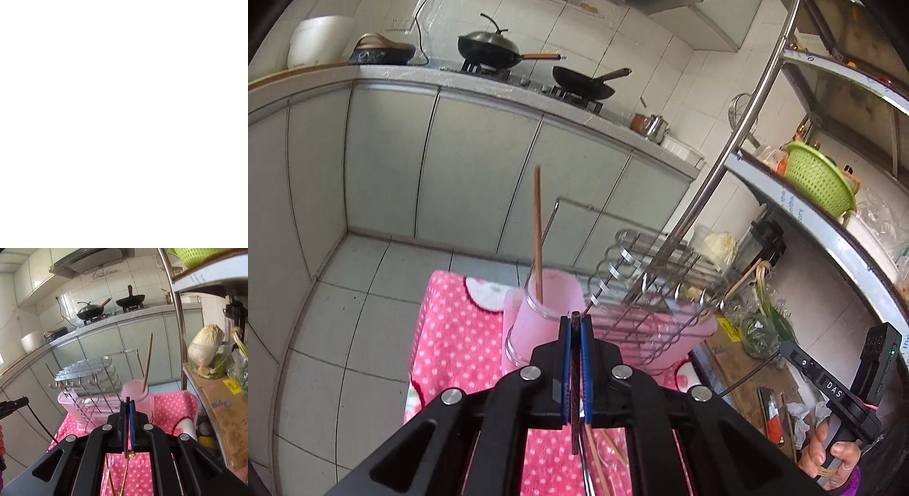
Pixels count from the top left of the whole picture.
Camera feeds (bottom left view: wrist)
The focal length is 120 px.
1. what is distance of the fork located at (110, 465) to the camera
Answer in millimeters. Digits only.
249
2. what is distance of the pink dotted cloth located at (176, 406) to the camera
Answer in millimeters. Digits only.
354
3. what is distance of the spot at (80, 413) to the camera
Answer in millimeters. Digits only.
337
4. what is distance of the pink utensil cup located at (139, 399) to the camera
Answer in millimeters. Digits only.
231
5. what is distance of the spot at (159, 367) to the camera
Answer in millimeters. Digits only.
1109
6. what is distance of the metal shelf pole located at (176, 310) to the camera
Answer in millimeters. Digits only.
438
